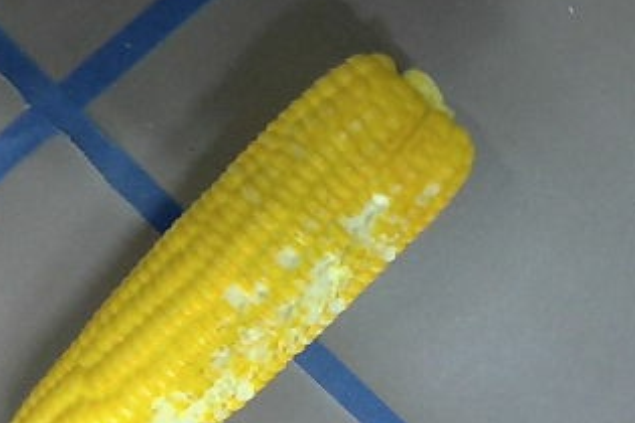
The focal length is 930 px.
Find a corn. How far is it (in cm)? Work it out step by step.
Pixel: (363, 162)
Opposite edges: (138, 264), (261, 386)
Span in pixels = √((261 − 138)² + (386 − 264)²) = 173 px
Physical span ≈ 4.7 cm
Depth = focal length × physical span / span in pixels = 930 × 4.7 / 173 = 25.3 cm
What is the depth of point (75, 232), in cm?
27.6
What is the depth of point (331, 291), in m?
0.249
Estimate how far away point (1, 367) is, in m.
0.278
